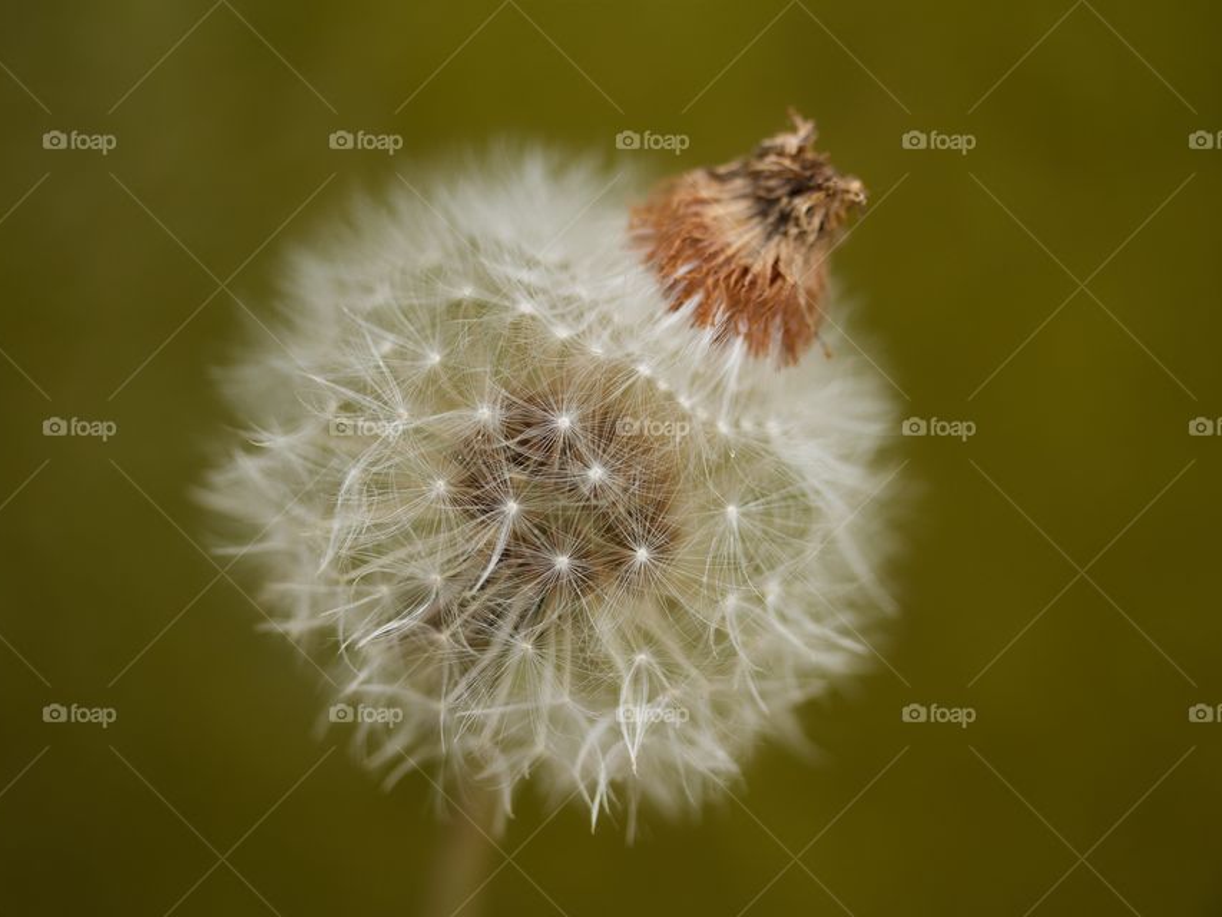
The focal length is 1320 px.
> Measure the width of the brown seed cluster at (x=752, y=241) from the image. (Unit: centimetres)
1.3 cm
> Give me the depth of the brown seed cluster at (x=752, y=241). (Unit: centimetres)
7.4 cm
